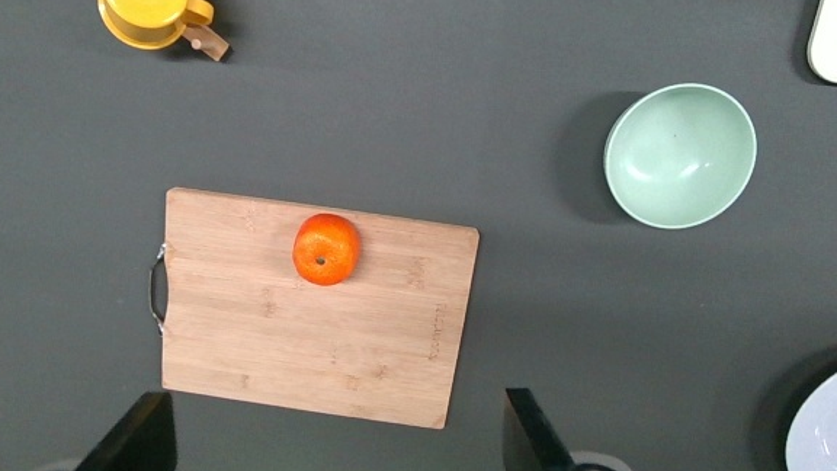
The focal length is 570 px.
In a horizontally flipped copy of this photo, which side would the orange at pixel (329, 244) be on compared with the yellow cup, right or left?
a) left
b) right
a
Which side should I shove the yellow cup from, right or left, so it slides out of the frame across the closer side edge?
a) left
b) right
b
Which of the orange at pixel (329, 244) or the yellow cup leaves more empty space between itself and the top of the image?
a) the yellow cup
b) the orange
b
